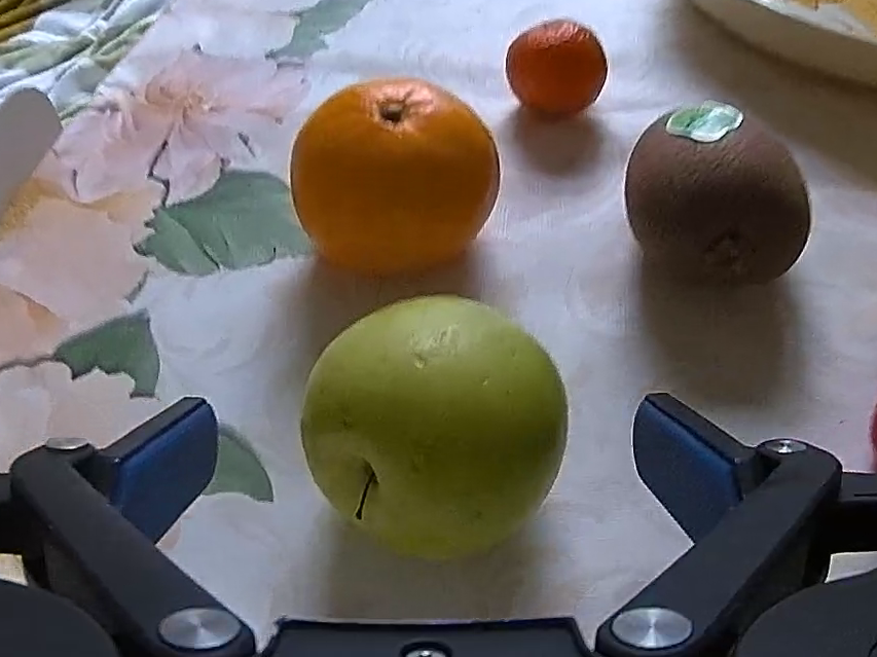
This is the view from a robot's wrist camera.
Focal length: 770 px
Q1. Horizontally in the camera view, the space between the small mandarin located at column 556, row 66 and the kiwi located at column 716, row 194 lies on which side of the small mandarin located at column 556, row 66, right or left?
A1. right

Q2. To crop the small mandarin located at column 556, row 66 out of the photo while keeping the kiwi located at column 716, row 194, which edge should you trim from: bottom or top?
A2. top

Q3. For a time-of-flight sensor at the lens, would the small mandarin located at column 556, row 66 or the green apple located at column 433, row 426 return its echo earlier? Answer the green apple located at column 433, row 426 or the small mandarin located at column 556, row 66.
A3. the green apple

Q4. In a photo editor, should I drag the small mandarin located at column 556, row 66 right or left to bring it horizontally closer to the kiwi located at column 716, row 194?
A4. right

